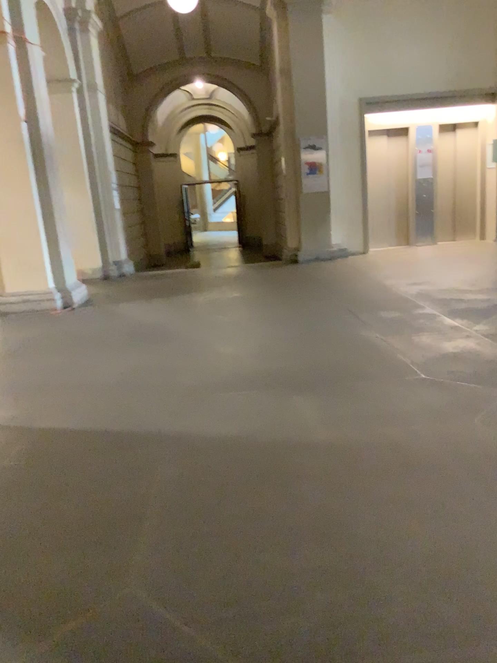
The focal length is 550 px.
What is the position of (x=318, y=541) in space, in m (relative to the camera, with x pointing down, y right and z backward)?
(0.77, 0.25, -1.95)

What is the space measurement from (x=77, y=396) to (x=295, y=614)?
243 cm

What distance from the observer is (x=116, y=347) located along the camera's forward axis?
4.75 metres

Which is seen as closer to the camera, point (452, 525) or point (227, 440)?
point (452, 525)

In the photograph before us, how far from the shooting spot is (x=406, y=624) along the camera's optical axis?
1.56m

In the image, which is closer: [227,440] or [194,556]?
[194,556]

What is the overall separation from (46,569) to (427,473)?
60.6 inches

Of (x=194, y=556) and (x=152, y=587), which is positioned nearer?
(x=152, y=587)

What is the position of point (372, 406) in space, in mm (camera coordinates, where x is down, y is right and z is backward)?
(466, 709, -3105)

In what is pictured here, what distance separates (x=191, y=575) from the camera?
1.83 metres

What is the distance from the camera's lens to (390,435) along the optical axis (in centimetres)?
273

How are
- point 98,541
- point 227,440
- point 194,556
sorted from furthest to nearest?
point 227,440 > point 98,541 > point 194,556

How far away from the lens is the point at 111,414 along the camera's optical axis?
3311mm

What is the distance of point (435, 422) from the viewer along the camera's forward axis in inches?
112

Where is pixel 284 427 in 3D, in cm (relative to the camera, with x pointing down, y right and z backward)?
(55, 20, -294)

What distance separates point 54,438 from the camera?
3037mm

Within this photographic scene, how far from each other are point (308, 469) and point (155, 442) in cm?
86

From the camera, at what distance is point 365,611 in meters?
1.62

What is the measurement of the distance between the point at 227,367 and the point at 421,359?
1371 mm

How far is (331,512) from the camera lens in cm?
212

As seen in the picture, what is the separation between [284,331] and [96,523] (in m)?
2.90

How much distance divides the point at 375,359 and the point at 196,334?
1734 millimetres

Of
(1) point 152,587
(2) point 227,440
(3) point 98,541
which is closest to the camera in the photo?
(1) point 152,587
